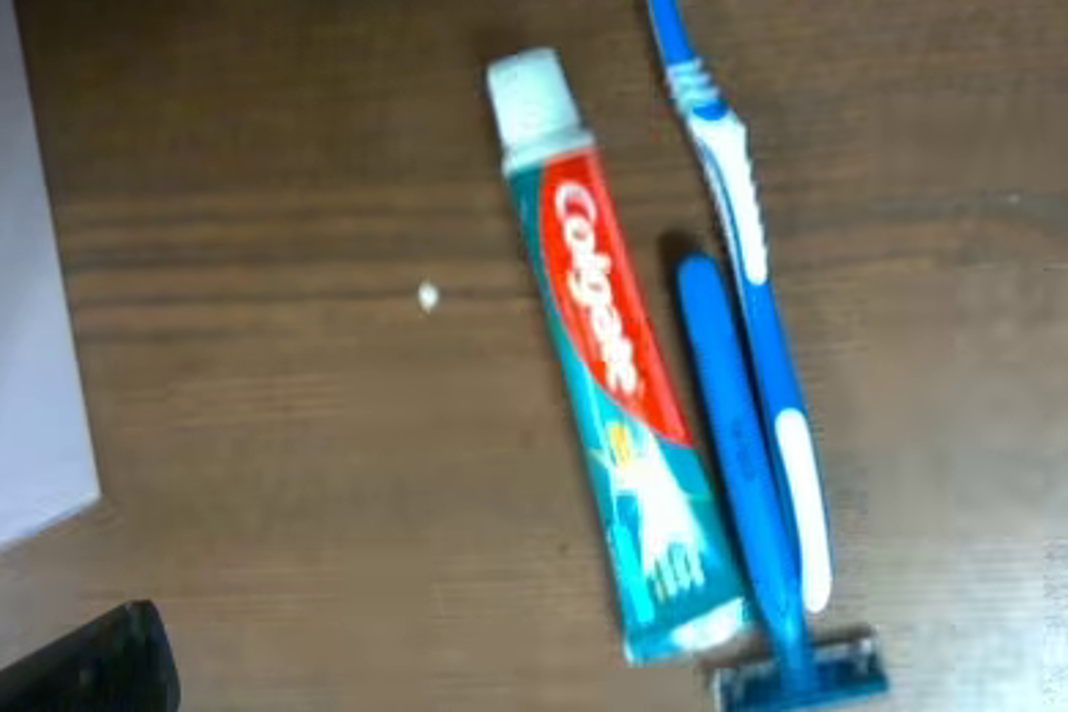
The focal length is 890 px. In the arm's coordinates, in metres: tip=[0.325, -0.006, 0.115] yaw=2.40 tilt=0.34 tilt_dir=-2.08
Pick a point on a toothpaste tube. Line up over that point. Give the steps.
Toothpaste tube: pixel (606, 387)
Spot straight below the gripper: (636, 430)
Gap right in the picture ≈ -0.007 m
Gap up in the picture ≈ 0.011 m
Picture right, in the arm's axes = (cos(yaw), sin(yaw)) = (cos(2.40), sin(2.40)) = (-0.737, 0.675)
Picture up, in the arm's axes = (-sin(yaw), cos(yaw)) = (-0.675, -0.737)
Move = gap right × picture right + gap up × picture up = -0.007 × (-0.737, 0.675) + 0.011 × (-0.675, -0.737) = (-0.002, -0.013) m
New position = tip + move = (0.325, -0.006) + (-0.002, -0.013) = (0.323, -0.019) m
Distance to move = √((-0.002)² + (-0.013)²) = 0.013 m
Lined up already (within 0.02 m)? 0.013 < 0.02, so yes
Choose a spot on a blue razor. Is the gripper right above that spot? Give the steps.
Blue razor: pixel (757, 551)
Spot straight below the gripper: (636, 430)
Gap right in the picture ≈ 0.028 m
Gap up in the picture ≈ -0.029 m
Picture right, in the arm's axes = (cos(yaw), sin(yaw)) = (cos(2.40), sin(2.40)) = (-0.737, 0.675)
Picture up, in the arm's axes = (-sin(yaw), cos(yaw)) = (-0.675, -0.737)
Move = gap right × picture right + gap up × picture up = 0.028 × (-0.737, 0.675) + (-0.029) × (-0.675, -0.737) = (-0.001, 0.040) m
New position = tip + move = (0.325, -0.006) + (-0.001, 0.040) = (0.324, 0.034) m
Distance to move = √((-0.001)² + 0.040²) = 0.040 m
Lined up (within 0.02 m)? 0.040 ≥ 0.02, so no
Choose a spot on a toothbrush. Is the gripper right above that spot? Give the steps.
Toothbrush: pixel (729, 195)
Spot straight below the gripper: (636, 430)
Gap right in the picture ≈ 0.020 m
Gap up in the picture ≈ 0.054 m
Picture right, in the arm's axes = (cos(yaw), sin(yaw)) = (cos(2.40), sin(2.40)) = (-0.737, 0.675)
Picture up, in the arm's axes = (-sin(yaw), cos(yaw)) = (-0.675, -0.737)
Move = gap right × picture right + gap up × picture up = 0.020 × (-0.737, 0.675) + 0.054 × (-0.675, -0.737) = (-0.051, -0.026) m
New position = tip + move = (0.325, -0.006) + (-0.051, -0.026) = (0.274, -0.032) m
Distance to move = √((-0.051)² + (-0.026)²) = 0.057 m
Lined up (within 0.02 m)? 0.057 ≥ 0.02, so no
